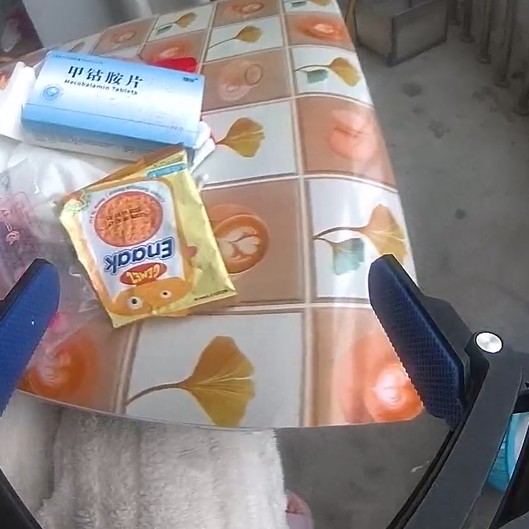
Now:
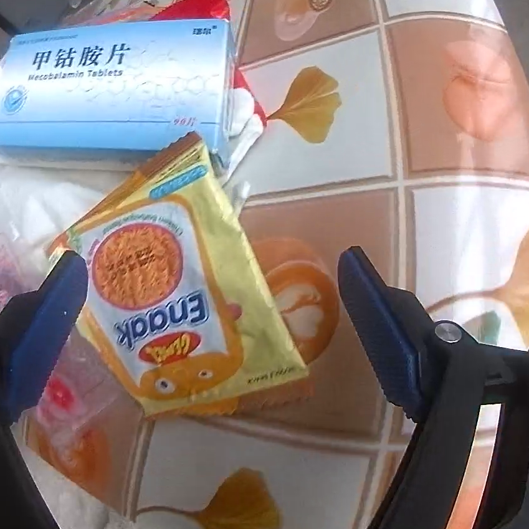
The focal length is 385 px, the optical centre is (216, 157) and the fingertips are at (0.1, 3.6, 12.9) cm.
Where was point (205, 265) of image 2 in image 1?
[177, 221]
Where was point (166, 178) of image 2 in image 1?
[160, 167]
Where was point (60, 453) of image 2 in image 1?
[41, 375]
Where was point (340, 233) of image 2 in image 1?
[264, 200]
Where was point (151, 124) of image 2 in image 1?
[155, 126]
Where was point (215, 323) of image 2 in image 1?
[178, 258]
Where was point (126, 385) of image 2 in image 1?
[105, 303]
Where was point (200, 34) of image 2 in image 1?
[187, 81]
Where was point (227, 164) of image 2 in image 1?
[191, 164]
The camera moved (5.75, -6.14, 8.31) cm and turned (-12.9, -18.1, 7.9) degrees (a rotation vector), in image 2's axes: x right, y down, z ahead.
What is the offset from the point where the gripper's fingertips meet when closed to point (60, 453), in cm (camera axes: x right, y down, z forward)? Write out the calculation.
Same point in image 1: (41, 375)
Lens distortion: too large to triangulate
Depth by eye: about 13.9 cm
Right of the camera: about -8.0 cm
Down from the camera: about 15.1 cm
From the fingertips = (right, down, depth) - fingertips = (-8.0, 15.1, 13.9) - (0.1, 3.6, 12.9) = (-8.1, 11.5, 1.0) cm
Between the fingers? no
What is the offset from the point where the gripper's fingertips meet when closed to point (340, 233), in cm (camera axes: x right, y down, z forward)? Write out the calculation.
Same point in image 1: (264, 200)
Lens distortion: small
Without the rotation = (264, 200) rotated by (12.9, 18.1, -7.9) degrees = (398, 96)
Parallax in y = 96 - 233 = -137 px
Pixels from centre = 96 - 157 = -61 px
Depth = (focal length * move down - pixels from centre * move ahead) / parallax = (385 * (-6.14) - (-61) * 8.31) / (-137) = (-2363.9 - (-506.91)) / (-137) = -1856.99 / (-137) = 13.6 cm
Right of the camera: about 4.6 cm
Down from the camera: about 2.8 cm
From the fingertips = (right, down, depth) - fingertips = (4.6, 2.8, 13.6) - (0.1, 3.6, 12.9) = (4.5, -0.8, 0.7) cm
Between the fingers? maybe
